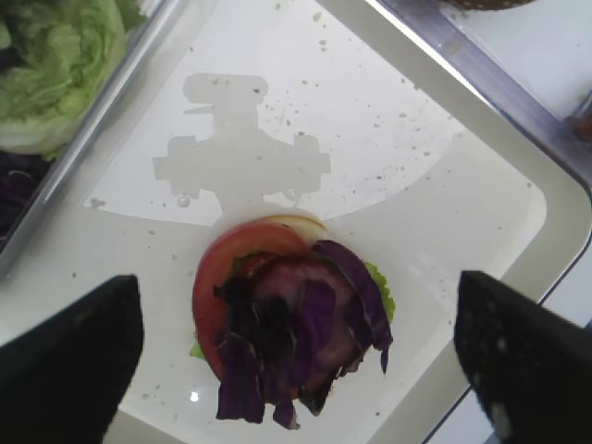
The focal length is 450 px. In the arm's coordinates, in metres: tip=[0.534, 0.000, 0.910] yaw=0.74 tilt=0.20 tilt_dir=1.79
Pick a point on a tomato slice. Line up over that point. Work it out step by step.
Tomato slice: pixel (265, 236)
Where the gripper would land: (275, 215)
Error right in the picture ≈ -0.005 m
Error up in the picture ≈ -0.007 m
Picture right, in the arm's axes = (cos(yaw), sin(yaw)) = (cos(0.74), sin(0.74)) = (0.738, 0.674)
Picture up, in the arm's axes = (-sin(yaw), cos(yaw)) = (-0.674, 0.738)
Move = error right × picture right + error up × picture up = -0.005 × (0.738, 0.674) + (-0.007) × (-0.674, 0.738) = (0.001, -0.009) m
Target = tip + move = (0.534, 0.000) + (0.001, -0.009) = (0.535, -0.009) m
Length of the move = √(0.001² + (-0.009)²) = 0.009 m
Lined up already (within 0.02 m)? 0.009 < 0.02, so yes
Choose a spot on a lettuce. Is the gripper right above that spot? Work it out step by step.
Lettuce: pixel (68, 42)
Where the gripper would land: (275, 215)
Error right in the picture ≈ -0.086 m
Error up in the picture ≈ 0.079 m
Picture right, in the arm's axes = (cos(yaw), sin(yaw)) = (cos(0.74), sin(0.74)) = (0.738, 0.674)
Picture up, in the arm's axes = (-sin(yaw), cos(yaw)) = (-0.674, 0.738)
Move = error right × picture right + error up × picture up = -0.086 × (0.738, 0.674) + 0.079 × (-0.674, 0.738) = (-0.117, 0.000) m
Target = tip + move = (0.534, 0.000) + (-0.117, 0.000) = (0.417, 0.000) m
Length of the move = √((-0.117)² + 0.000²) = 0.117 m
Lined up (within 0.02 m)? 0.117 ≥ 0.02, so no
